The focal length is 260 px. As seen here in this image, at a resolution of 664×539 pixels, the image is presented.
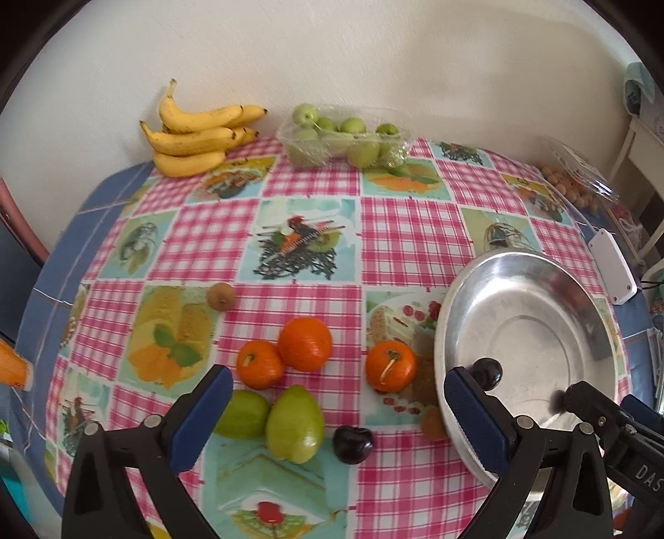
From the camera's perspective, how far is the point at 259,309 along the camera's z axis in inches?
8.57

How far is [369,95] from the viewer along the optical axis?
330 mm

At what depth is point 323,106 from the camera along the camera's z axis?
1.042 feet

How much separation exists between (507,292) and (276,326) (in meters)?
0.224

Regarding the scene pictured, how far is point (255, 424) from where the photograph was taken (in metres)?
0.143

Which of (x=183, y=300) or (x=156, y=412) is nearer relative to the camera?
(x=156, y=412)

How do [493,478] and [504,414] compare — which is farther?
[493,478]

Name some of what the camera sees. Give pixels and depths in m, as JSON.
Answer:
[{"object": "steel bowl", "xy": [527, 332], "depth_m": 0.195}, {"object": "dark cherry", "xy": [353, 444], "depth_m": 0.144}, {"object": "checked tablecloth", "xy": [411, 232], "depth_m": 0.258}]

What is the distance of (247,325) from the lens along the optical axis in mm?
210

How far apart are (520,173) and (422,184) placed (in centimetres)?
24.4

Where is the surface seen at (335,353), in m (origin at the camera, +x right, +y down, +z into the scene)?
(-0.001, 0.048, 0.197)

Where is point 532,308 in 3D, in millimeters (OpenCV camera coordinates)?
(202, 17, 206)

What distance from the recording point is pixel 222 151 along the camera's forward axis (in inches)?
13.13

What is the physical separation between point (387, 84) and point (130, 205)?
49.1 cm

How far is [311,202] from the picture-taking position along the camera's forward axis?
11.18 inches

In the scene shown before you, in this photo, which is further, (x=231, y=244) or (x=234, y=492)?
(x=231, y=244)

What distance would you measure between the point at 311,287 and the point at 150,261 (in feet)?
0.698

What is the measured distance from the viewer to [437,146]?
0.363m
